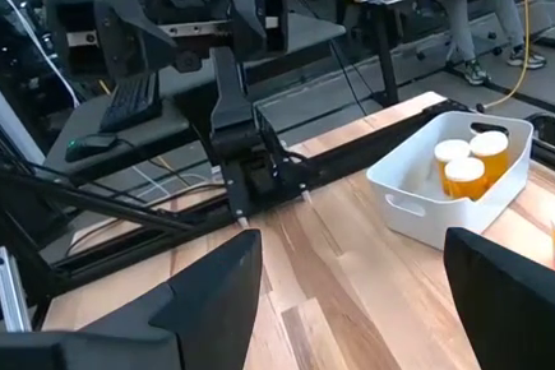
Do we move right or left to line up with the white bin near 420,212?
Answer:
right
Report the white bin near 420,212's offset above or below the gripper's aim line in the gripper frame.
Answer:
down: 15.0 cm
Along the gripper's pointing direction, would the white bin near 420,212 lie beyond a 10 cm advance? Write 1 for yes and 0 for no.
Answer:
1
